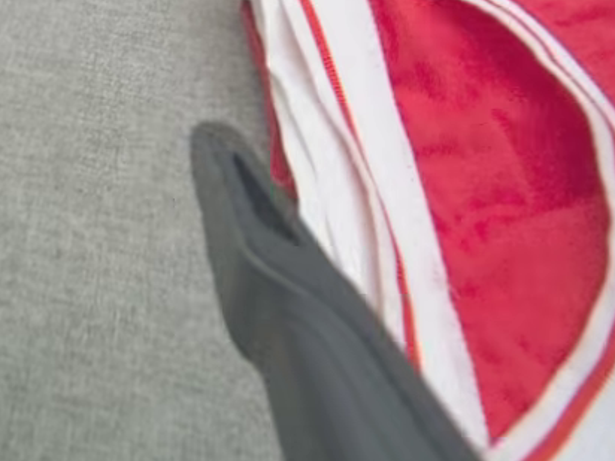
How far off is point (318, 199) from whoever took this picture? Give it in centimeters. 18
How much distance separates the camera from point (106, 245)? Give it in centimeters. 17
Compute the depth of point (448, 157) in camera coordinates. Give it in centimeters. 20
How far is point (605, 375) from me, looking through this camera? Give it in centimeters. 18
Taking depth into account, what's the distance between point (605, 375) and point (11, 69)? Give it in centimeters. 15
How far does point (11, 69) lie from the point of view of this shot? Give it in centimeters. 19
